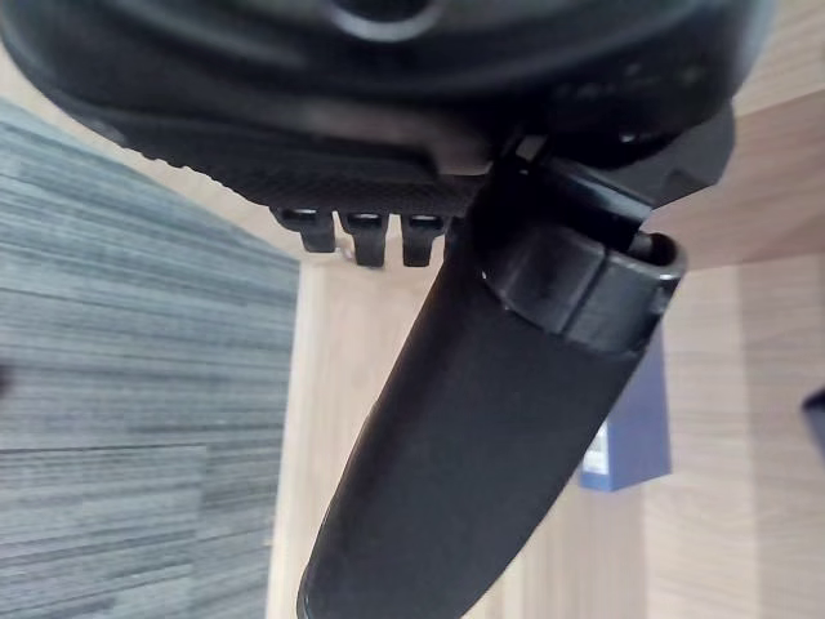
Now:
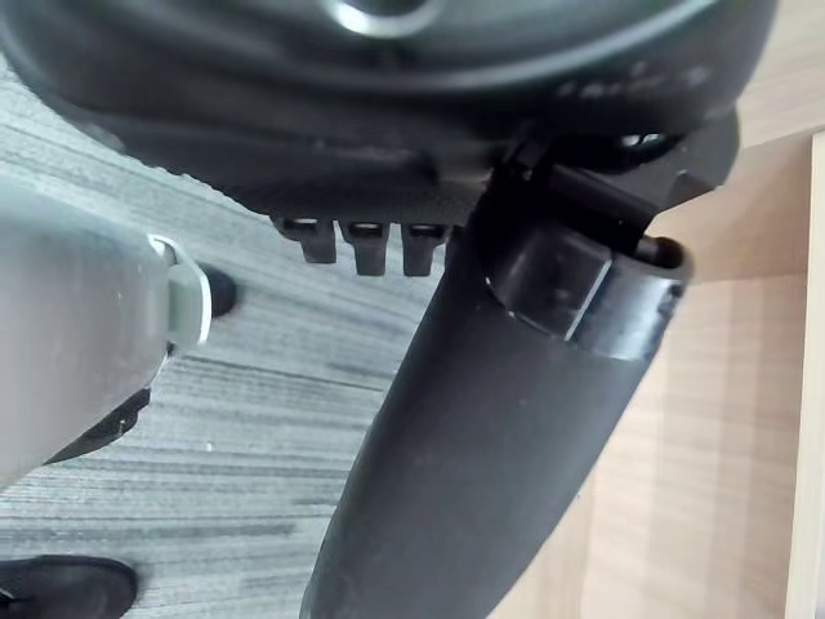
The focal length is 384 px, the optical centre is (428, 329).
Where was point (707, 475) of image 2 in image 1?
hidden
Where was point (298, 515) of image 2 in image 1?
[117, 588]
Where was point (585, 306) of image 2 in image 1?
moved
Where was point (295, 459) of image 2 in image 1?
[104, 534]
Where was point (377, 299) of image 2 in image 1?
[187, 352]
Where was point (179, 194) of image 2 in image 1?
out of view
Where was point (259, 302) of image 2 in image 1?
[34, 379]
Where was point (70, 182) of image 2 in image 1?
out of view
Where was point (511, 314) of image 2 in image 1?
moved
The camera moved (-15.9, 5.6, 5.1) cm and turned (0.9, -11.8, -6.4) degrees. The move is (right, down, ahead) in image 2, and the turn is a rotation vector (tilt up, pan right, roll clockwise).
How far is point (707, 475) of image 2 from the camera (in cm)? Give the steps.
Same point in image 1: hidden, so can't triangulate
Depth ≈ 62.9 cm
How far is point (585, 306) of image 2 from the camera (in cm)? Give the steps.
Same point in image 1: it moved, so can't triangulate
Depth ≈ 4.7 cm
